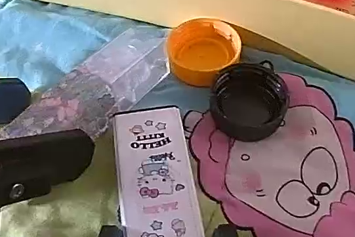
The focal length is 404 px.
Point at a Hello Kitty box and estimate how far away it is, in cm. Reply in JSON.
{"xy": [164, 219], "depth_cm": 12.2}
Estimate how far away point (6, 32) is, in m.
0.185
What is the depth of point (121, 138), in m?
0.139
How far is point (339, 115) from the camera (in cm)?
15.2
